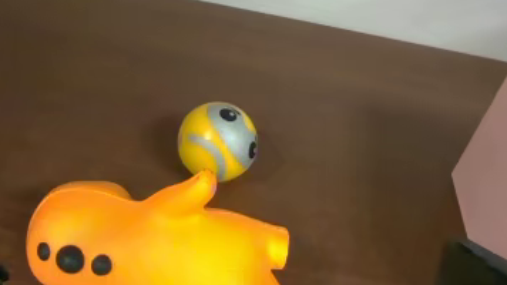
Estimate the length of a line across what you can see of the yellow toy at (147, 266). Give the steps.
Real span ≈ 12.4 cm
Opposite edges: (36, 276), (286, 255)
Span in pixels = √((286 - 36)² + (276 - 255)²) = 251 px
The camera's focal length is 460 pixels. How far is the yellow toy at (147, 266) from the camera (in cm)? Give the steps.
Depth = focal length · real span / span in pixels = 460 · 12.4 / 251 = 22.7 cm
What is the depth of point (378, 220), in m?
0.338
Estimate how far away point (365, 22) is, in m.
0.602
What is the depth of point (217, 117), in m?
0.319
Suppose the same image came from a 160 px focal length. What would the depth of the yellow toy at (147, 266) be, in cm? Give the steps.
Depth = focal length · real span / span in pixels = 160 · 12.4 / 251 = 7.9 cm
